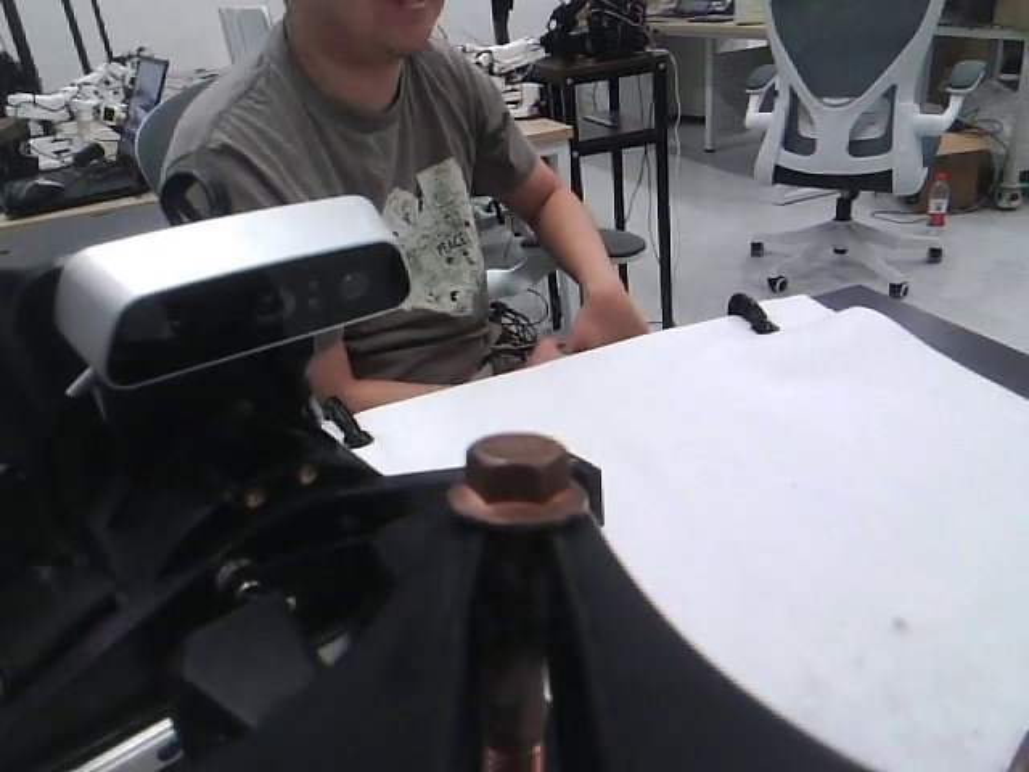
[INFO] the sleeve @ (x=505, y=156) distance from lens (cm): 95
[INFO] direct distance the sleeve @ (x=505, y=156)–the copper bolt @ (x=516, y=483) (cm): 87
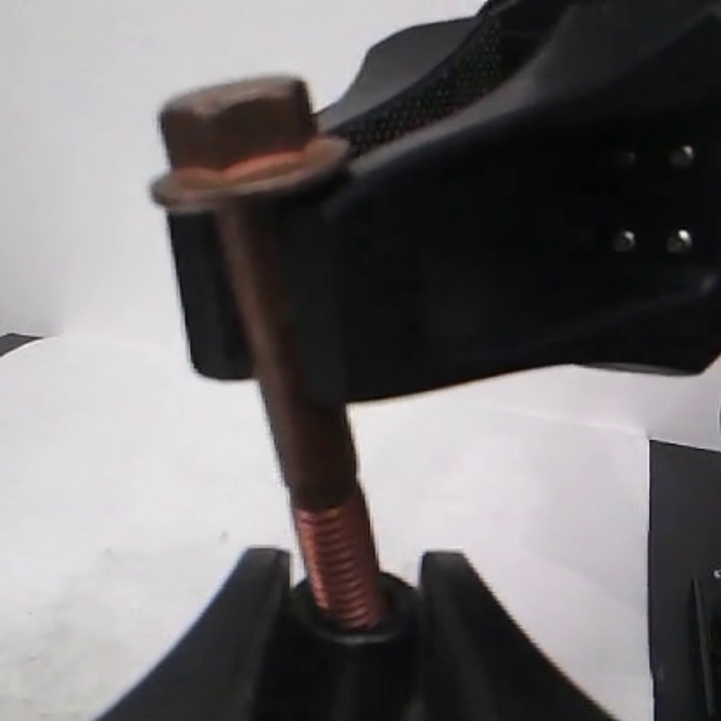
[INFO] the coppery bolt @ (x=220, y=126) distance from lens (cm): 8
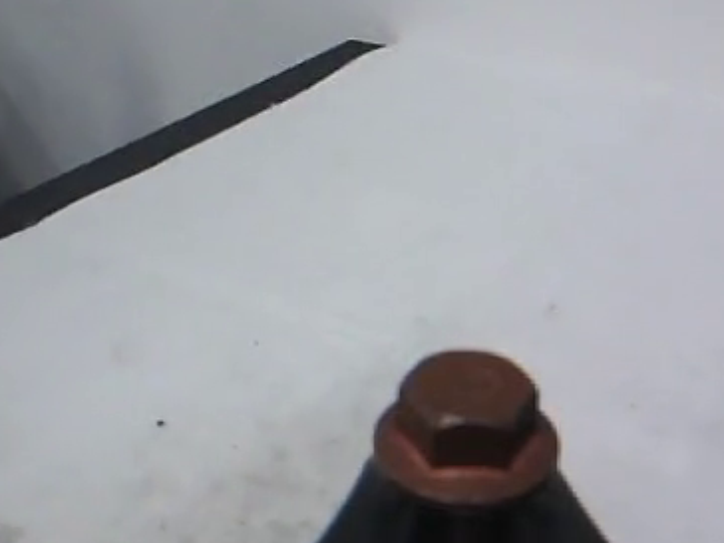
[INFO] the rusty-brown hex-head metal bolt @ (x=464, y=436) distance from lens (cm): 10
